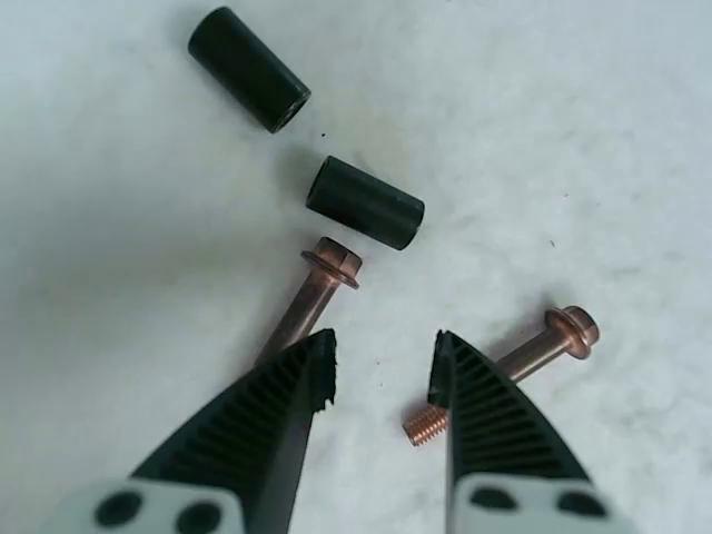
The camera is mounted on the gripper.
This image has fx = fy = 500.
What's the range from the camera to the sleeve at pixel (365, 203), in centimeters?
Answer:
The camera is 15.1 centimeters from the sleeve at pixel (365, 203).
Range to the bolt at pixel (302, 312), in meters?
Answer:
Around 0.157 meters.
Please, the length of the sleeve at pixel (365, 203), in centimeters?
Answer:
Roughly 3.4 centimeters.
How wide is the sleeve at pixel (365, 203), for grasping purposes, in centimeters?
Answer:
The sleeve at pixel (365, 203): about 1.7 centimeters.
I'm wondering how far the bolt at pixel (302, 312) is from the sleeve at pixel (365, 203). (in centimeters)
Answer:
That's roughly 3.9 centimeters.
